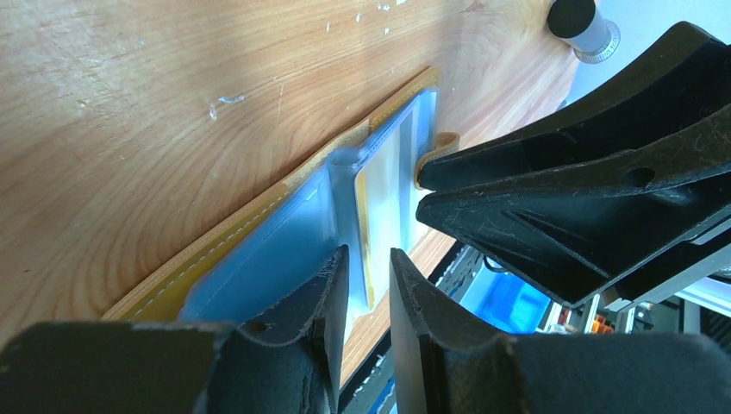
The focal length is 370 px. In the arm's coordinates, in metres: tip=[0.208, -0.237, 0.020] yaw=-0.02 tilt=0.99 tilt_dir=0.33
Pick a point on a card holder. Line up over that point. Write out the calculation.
Card holder: pixel (356, 194)
Going straight down, the gripper lands at: (358, 249)
Error right in the image ≈ -0.003 m
Error up in the image ≈ 0.027 m
Image right, in the arm's axes = (cos(yaw), sin(yaw)) = (cos(-0.02), sin(-0.02)) = (1.000, -0.020)
Image up, in the arm's axes = (-sin(yaw), cos(yaw)) = (0.020, 1.000)
Move = error right × image right + error up × image up = -0.003 × (1.000, -0.020) + 0.027 × (0.020, 1.000) = (-0.002, 0.027) m
Goal = tip + move = (0.208, -0.237) + (-0.002, 0.027) = (0.206, -0.210) m
Distance to move = √((-0.002)² + 0.027²) = 0.027 m
Lined up to begin with (within 0.02 m)? 0.027 ≥ 0.02, so no
